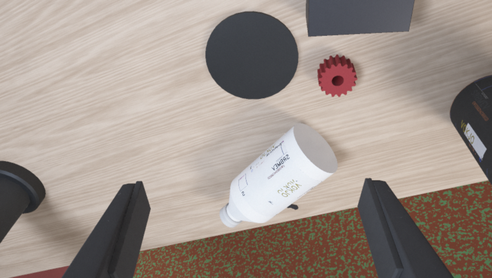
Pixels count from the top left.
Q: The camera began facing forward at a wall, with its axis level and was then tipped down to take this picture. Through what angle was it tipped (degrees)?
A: 52
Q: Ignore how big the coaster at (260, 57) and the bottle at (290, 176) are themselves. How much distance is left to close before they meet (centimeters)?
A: 3.9
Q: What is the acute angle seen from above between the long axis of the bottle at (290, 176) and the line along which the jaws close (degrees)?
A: 50
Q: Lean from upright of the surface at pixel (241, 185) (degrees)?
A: 23
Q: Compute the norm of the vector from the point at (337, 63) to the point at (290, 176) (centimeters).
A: 12.3
